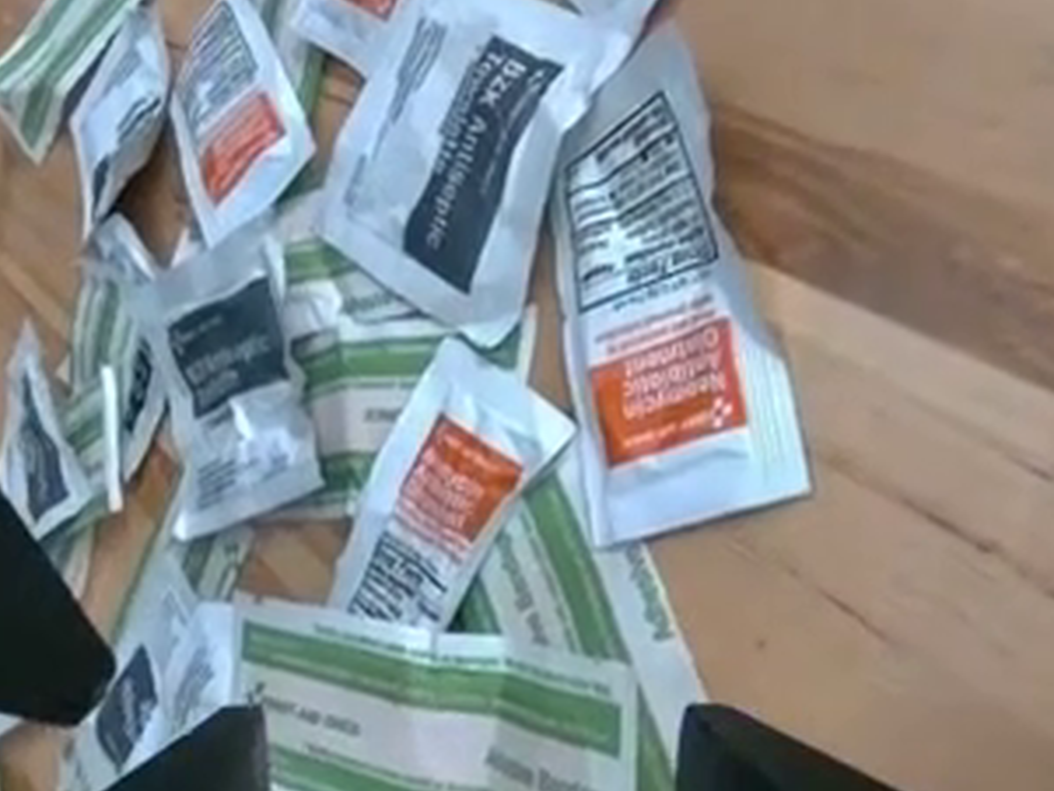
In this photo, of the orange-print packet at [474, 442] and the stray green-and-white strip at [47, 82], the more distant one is the stray green-and-white strip.
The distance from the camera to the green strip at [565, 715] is 0.158 meters.
